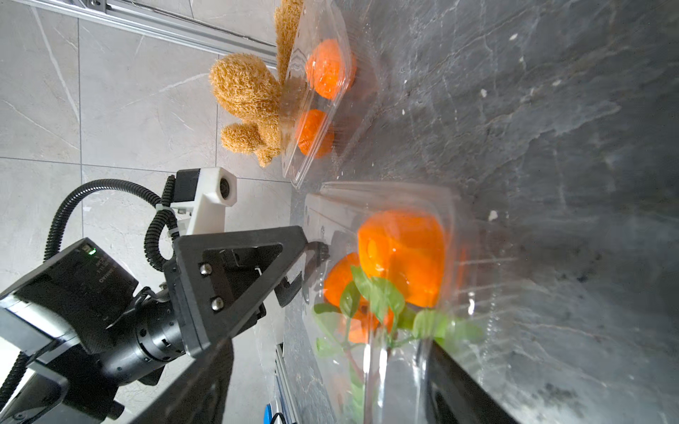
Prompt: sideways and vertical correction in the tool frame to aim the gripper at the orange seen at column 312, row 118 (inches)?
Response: 0.8 in left / 2.2 in up

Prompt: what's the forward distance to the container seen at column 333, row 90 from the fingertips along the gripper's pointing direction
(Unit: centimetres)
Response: 21.2 cm

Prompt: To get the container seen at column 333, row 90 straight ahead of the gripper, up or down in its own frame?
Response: up

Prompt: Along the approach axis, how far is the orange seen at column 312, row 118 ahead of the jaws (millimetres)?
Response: 227 mm

